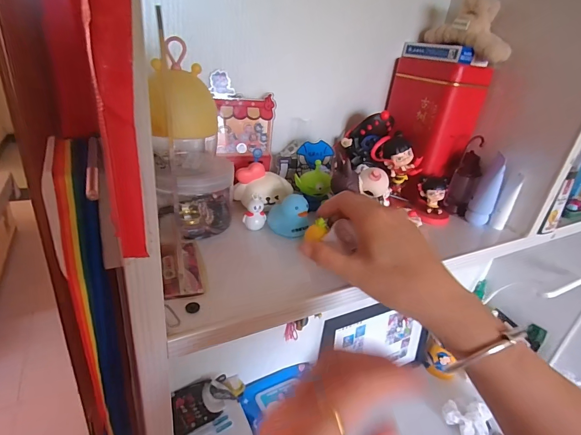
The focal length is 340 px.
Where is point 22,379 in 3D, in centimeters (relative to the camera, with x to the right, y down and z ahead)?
(-121.5, 73.4, 153.8)

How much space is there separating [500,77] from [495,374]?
37.6cm

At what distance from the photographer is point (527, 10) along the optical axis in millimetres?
395

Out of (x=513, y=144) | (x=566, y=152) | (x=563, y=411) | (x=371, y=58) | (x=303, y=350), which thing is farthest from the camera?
(x=303, y=350)

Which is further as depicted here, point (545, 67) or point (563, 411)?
point (545, 67)

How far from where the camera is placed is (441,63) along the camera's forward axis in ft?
1.376

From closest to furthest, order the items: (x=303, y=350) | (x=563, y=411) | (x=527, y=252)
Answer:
(x=563, y=411), (x=303, y=350), (x=527, y=252)

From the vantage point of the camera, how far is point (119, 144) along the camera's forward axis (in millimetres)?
150

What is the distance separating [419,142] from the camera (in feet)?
1.493

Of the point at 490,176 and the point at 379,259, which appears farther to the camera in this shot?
the point at 490,176

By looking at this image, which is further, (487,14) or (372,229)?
(487,14)

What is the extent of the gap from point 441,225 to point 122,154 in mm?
390

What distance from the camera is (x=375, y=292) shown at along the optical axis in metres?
0.262

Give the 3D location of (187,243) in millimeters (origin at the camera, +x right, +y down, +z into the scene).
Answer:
(-96, 24, 316)

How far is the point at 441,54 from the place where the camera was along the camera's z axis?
1.386 ft

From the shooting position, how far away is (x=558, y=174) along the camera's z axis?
39.0 cm

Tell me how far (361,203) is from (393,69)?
29.2cm

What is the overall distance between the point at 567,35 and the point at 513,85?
2.68 inches

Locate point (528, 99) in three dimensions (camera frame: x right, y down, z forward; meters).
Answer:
(0.285, -0.142, 0.406)

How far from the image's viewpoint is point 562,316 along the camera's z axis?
813 millimetres

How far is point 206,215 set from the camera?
1.142 ft

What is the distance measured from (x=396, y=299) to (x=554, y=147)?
29.2 cm

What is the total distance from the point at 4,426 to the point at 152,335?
183.8 centimetres
